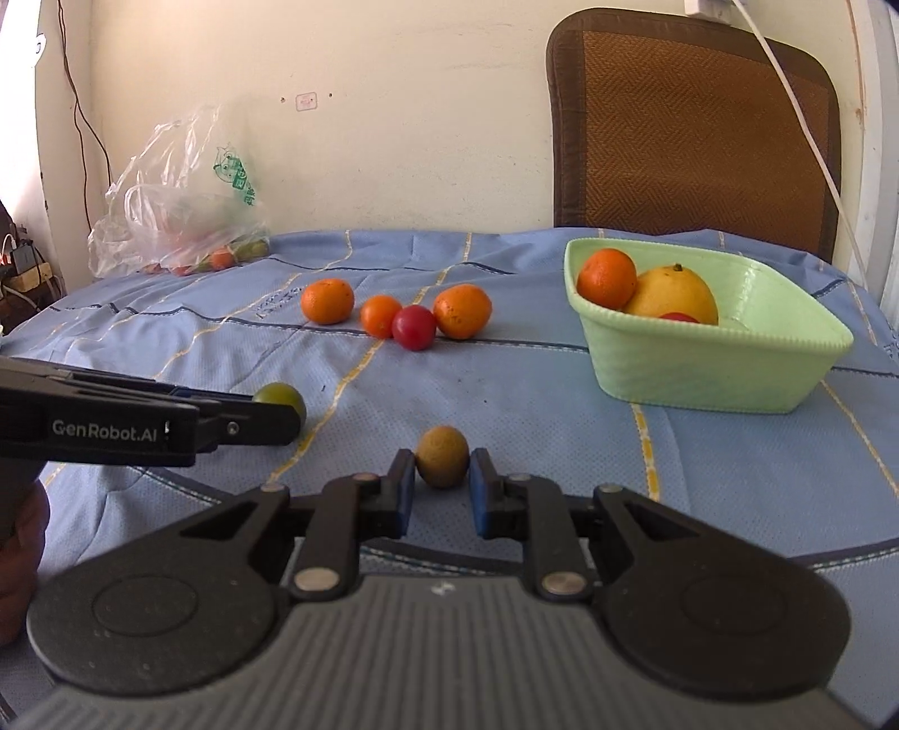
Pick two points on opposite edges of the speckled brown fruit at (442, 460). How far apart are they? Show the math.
True size ≈ 2.3 cm
Opposite edges: (442, 425), (442, 488)
Apparent size = 488 - 425 = 63 px
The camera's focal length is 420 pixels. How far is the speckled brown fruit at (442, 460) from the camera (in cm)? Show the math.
Distance = focal length * true size / apparent size = 420 * 2.3 / 63 = 15.3 cm
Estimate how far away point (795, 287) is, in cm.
20.8
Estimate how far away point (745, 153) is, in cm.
33.1
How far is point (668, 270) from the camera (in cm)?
20.5
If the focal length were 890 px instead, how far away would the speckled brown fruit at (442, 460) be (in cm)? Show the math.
Distance = focal length * true size / apparent size = 890 * 2.3 / 63 = 32.5 cm
